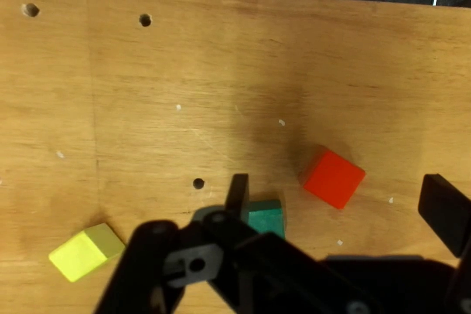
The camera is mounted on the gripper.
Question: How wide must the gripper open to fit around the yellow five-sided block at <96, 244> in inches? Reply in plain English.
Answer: I'd say 1.1 inches.

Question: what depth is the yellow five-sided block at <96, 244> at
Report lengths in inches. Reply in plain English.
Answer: Looks like 9.4 inches.

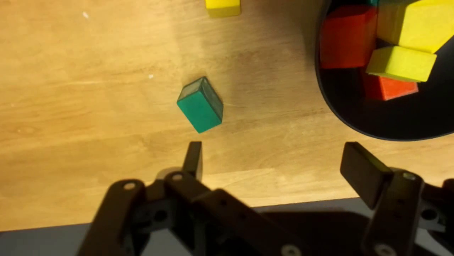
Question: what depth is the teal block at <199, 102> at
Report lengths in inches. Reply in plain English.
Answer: Looks like 9.3 inches.

